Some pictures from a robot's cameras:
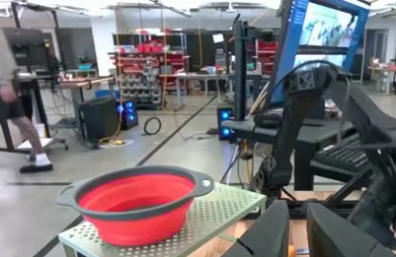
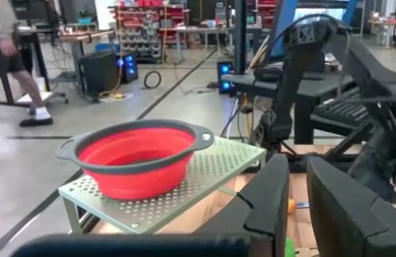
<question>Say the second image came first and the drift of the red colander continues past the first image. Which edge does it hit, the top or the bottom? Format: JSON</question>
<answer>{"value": "the bottom"}</answer>
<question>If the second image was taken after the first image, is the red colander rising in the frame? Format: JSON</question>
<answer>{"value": "yes"}</answer>
